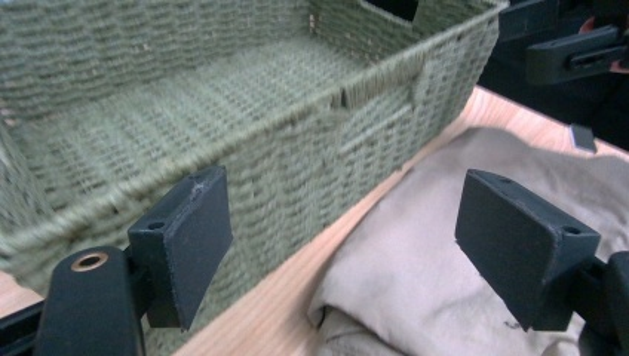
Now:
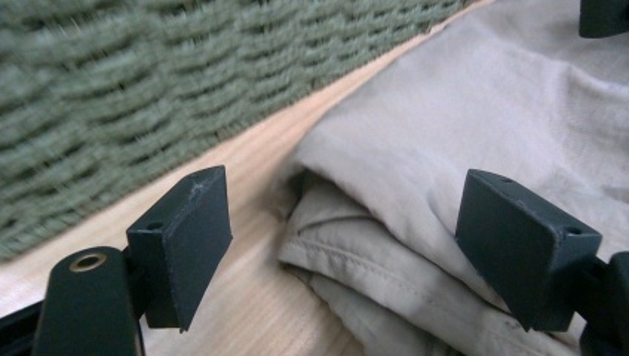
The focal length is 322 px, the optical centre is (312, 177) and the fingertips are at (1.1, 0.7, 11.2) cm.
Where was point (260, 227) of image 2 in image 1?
[299, 334]
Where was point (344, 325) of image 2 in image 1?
out of view
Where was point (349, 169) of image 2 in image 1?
[353, 302]
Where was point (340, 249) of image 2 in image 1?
[351, 352]
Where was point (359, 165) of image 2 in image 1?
[359, 295]
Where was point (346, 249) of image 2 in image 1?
[355, 352]
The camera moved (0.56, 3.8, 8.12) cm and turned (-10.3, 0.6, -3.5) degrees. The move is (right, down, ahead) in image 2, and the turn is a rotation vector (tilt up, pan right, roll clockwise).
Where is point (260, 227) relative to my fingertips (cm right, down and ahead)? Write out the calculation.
Same point in image 1: (299, 334)
Lens distortion: small
Corrected for the turn = (299, 334) rotated by (10.3, -0.6, 3.5) degrees = (289, 266)
Parallax in y = 266 - 227 = 39 px
Pixels from centre = 266 - 177 = 89 px
Depth = (focal length * move down - pixels from centre * move ahead) / parallax = (322 * 3.8 - 89 * 8.12) / 39 = (1223.6 - 722.68) / 39 = 500.92 / 39 = 12.8 cm
Right of the camera = (x - centre x) * depth / focal length = (260 - 312) * 12.8 / 322 = -2.1 cm
Down from the camera = (y - centre y) * depth / focal length = (227 - 177) * 12.8 / 322 = 2.0 cm
Offset = (right, down, depth) - fingertips = (-2.1, 2.0, 12.8) - (1.1, 0.7, 11.2) = (-3.2, 1.3, 1.6) cm
Between the fingers? maybe
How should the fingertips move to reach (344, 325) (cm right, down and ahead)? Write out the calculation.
Same point in image 1: out of view, so can't triangulate
Depth ~ 10.1 cm
Right of the camera = (x - centre x) * depth / focal length = (344 - 312) * 10.1 / 322 = 1.0 cm
Down from the camera = (y - centre y) * depth / focal length = (325 - 177) * 10.1 / 322 = 4.6 cm
Offset = (right, down, depth) - fingertips = (1.0, 4.6, 10.1) - (1.1, 0.7, 11.2) = (-0.1, 3.9, -1.1) cm
Between the fingers? no
